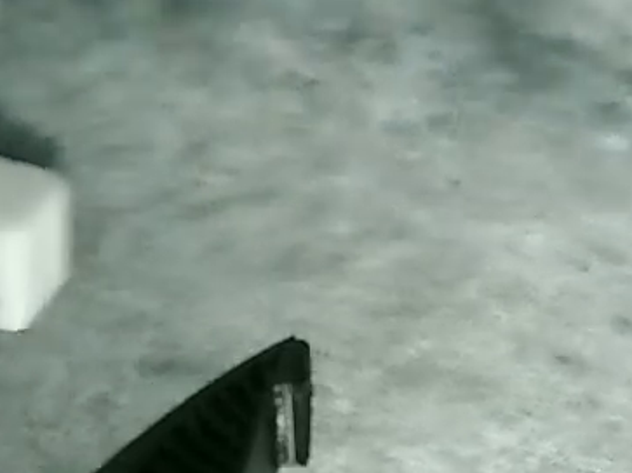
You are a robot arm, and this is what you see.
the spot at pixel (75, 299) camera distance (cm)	18.5
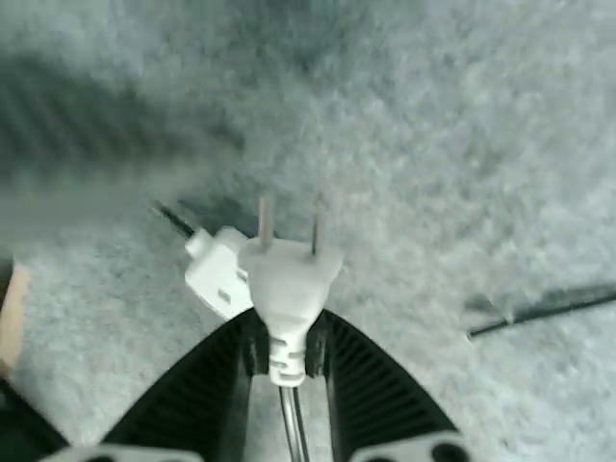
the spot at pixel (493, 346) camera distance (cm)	21.7
